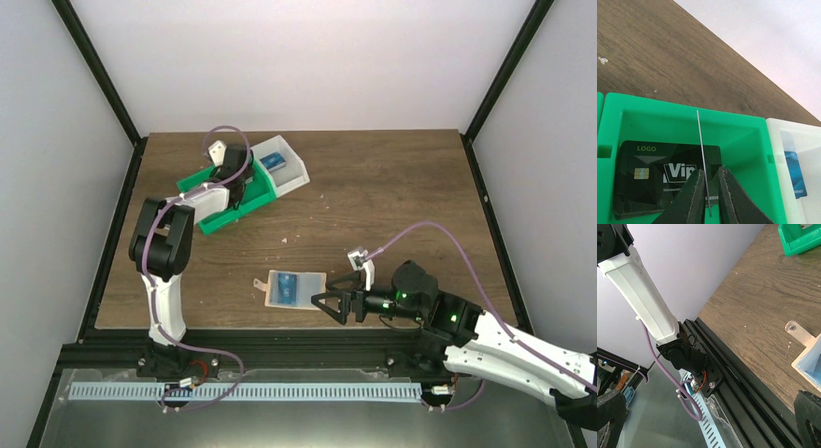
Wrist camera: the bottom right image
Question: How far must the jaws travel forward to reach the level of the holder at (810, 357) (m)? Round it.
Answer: That'd be 0.17 m.

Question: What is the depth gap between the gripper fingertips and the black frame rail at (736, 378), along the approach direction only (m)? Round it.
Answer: 0.26 m more.

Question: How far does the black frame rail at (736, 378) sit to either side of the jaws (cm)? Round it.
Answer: Roughly 6 cm right.

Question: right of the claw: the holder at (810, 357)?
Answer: yes

